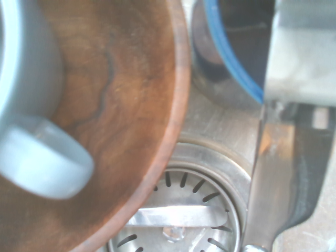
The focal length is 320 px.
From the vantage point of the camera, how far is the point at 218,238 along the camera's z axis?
0.21 metres

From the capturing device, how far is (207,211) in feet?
0.69

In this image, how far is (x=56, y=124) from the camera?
18.2cm

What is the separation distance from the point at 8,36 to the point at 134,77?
0.267 feet

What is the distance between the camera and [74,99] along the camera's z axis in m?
0.18

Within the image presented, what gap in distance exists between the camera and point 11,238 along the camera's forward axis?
159 millimetres

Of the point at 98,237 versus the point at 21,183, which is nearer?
the point at 21,183

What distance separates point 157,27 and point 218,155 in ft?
0.30

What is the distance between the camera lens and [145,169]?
141 millimetres

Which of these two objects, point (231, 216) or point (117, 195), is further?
point (231, 216)

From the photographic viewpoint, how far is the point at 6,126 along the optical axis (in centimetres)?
9.9

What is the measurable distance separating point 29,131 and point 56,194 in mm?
27

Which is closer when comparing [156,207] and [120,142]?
[120,142]

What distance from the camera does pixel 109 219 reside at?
136 mm

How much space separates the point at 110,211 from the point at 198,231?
0.09 m

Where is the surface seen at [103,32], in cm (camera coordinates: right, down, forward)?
(-3.5, -5.0, 17.5)

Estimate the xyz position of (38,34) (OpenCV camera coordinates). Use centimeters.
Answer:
(-4.8, -3.3, 11.9)

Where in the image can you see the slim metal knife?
[273, 184]
